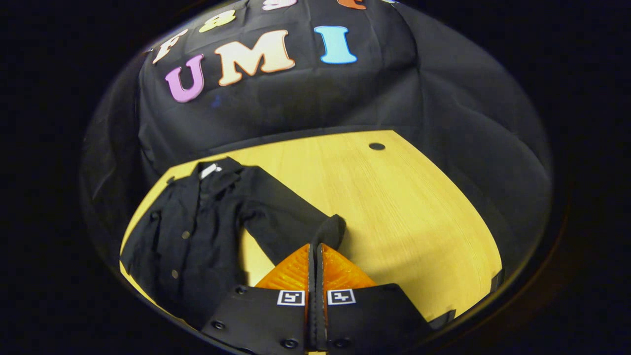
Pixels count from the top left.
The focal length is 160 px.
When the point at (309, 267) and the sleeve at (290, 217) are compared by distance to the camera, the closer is the point at (309, 267).
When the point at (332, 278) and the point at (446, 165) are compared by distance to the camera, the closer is the point at (332, 278).
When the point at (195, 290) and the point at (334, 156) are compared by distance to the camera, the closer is the point at (195, 290).
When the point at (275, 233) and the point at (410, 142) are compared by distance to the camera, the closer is the point at (275, 233).
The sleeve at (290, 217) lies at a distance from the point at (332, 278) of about 222 mm.
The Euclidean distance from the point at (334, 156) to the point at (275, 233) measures 310 mm.
